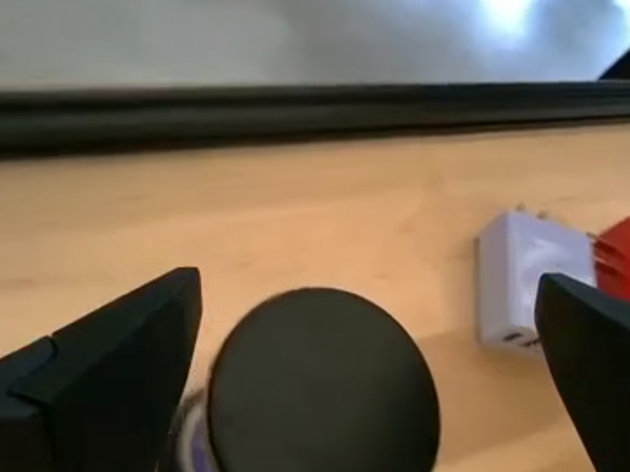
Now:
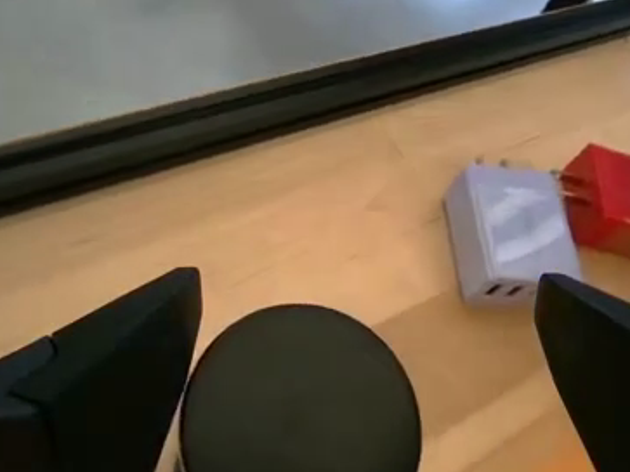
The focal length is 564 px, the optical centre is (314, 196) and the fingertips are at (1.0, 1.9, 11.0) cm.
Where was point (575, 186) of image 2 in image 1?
[607, 254]
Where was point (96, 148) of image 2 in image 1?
[137, 113]
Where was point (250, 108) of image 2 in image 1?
[303, 108]
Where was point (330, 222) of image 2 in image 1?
[362, 236]
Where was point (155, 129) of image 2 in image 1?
[203, 107]
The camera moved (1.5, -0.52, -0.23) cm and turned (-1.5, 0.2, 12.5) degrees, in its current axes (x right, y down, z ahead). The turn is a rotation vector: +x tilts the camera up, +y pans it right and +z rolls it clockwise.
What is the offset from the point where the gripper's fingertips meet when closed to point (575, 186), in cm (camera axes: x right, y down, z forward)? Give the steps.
In image 1: (607, 254)
Lens distortion: small
Corrected for the turn = (607, 254) rotated by (1.5, -0.2, -12.5) degrees = (608, 175)
Disparity in x = 608 - 575 = 33 px
Pixels from centre = 608 - 314 = 294 px
Depth = (focal length * move right - pixels from centre * move ahead) / disparity = (564 * 1.5 - 294 * (-0.23)) / 33 = (846 - (-67.62)) / 33 = 913.62 / 33 = 27.7 cm
Right of the camera = (x - centre x) * depth / focal length = (575 - 314) * 27.7 / 564 = 12.8 cm
Down from the camera = (y - centre y) * depth / focal length = (186 - 196) * 27.7 / 564 = -0.5 cm
Offset = (right, down, depth) - fingertips = (12.8, -0.5, 27.7) - (1.0, 1.9, 11.0) = (11.8, -2.4, 16.7) cm
Is that point where the fingertips would close? no
